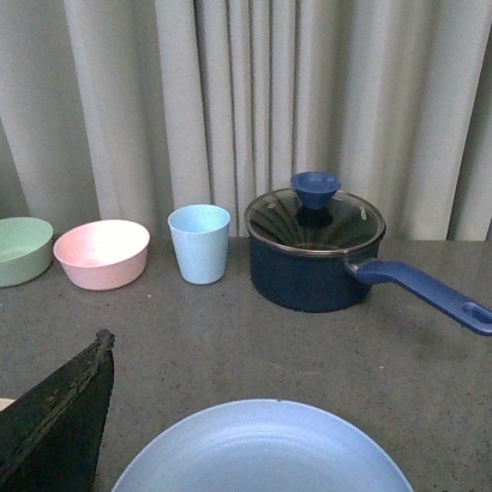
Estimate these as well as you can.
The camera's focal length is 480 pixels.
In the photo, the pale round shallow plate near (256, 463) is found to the left of the gripper.
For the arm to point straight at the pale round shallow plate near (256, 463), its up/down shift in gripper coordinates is 0.27 metres down.
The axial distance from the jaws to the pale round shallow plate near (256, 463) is 0.17 metres.
